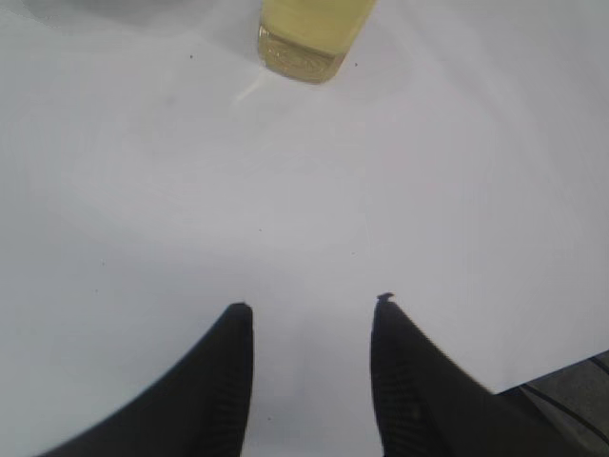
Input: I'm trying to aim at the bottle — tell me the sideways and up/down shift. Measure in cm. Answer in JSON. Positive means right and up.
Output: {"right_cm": -0.2, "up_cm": 7.1}
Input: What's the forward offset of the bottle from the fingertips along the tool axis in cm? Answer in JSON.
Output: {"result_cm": 19.5}
